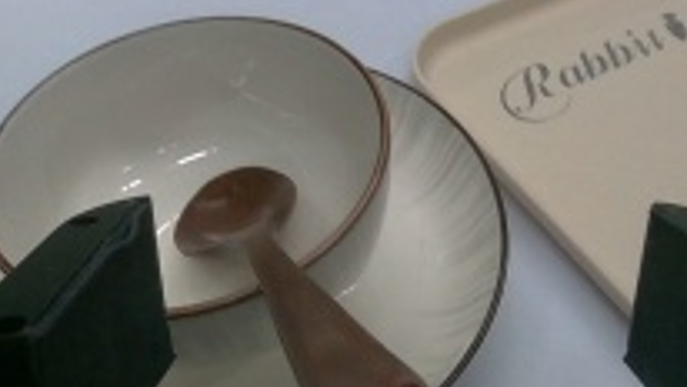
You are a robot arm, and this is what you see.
What's the distance to the cream brown-rimmed bowl @ (148, 141) from the camera position, in centimeters?
Answer: roughly 24.8 cm
Locate a brown wooden spoon and estimate the distance from the camera (centimeters).
Answer: (301, 305), 13.6 cm
What's the distance from my viewpoint to point (255, 321), in centimeters?
Answer: roughly 17.2 cm
